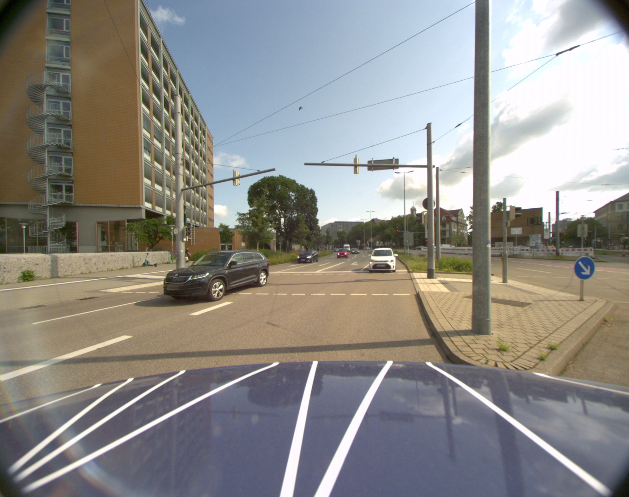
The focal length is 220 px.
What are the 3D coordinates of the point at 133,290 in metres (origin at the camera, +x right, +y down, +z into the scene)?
(-8.58, 1.88, 10.42)

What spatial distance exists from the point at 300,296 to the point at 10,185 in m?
43.5

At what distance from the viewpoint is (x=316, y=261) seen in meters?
27.6

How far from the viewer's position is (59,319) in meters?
6.11

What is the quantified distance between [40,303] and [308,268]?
47.5ft

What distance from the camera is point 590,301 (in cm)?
639

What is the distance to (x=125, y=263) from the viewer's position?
18.2 meters

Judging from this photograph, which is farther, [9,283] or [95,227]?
[95,227]

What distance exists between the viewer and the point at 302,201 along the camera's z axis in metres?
52.2

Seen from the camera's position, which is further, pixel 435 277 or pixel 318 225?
pixel 318 225

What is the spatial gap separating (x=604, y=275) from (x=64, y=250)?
48894 mm

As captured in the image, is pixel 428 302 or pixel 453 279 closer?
pixel 428 302

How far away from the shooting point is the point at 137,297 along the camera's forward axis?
902 cm

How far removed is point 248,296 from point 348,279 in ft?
16.4

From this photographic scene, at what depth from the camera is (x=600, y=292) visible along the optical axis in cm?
755

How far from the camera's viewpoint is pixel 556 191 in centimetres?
228

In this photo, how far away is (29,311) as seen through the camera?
7261 mm

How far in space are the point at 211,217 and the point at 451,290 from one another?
72072mm

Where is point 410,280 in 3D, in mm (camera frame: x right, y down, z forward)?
(4437, 1365, 10377)

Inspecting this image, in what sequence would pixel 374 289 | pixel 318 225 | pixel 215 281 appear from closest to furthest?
pixel 215 281, pixel 374 289, pixel 318 225

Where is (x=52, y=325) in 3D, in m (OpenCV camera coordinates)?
(-6.67, 1.88, 5.60)

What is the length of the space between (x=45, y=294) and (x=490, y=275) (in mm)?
20541

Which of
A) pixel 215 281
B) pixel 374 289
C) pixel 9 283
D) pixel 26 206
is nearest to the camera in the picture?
pixel 215 281
